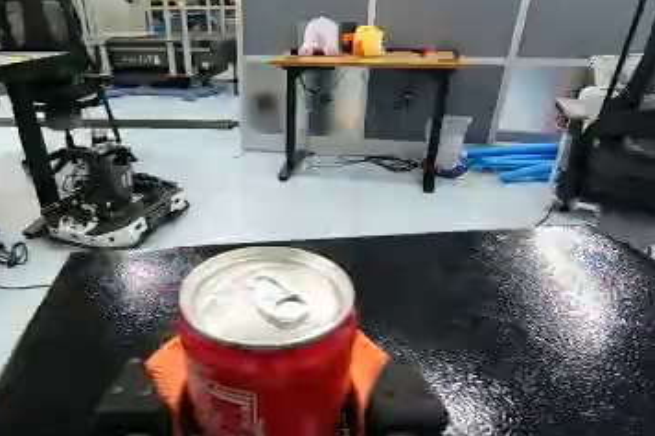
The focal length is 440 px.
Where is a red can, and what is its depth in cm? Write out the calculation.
Position in the image: (269, 319)
Edge pixels: (190, 398), (344, 398)
Span in pixels = 344 − 190 = 154 px
Actual span ≈ 4.8 cm
Distance from the camera = focal length × actual span / span in pixels = 440 × 4.8 / 154 = 13.7 cm
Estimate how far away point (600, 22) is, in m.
2.451
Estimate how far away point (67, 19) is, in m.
2.202
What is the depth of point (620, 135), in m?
1.453
